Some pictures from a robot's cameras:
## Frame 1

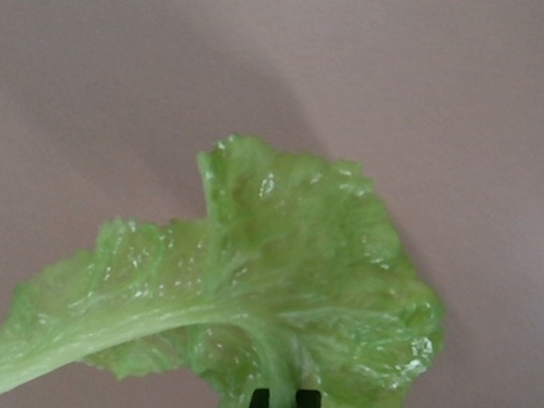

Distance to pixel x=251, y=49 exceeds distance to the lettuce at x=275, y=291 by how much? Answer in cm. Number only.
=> 11.7
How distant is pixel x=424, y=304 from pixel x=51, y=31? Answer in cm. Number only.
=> 24.3
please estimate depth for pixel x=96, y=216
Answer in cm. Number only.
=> 30.4
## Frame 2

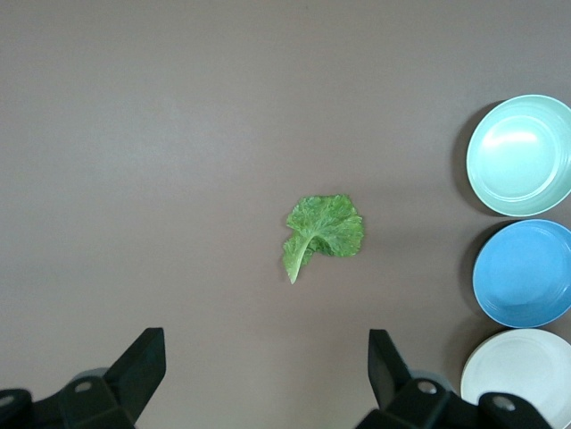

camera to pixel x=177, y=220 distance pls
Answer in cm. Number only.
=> 60.7
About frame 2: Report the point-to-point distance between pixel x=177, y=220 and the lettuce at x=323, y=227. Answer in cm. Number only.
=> 25.4
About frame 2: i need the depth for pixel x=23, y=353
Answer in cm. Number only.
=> 64.6
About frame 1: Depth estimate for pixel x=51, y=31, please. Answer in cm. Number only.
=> 29.0
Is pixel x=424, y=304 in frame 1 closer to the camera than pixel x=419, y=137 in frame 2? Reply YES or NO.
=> YES
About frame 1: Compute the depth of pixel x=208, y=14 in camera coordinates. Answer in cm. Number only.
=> 27.2
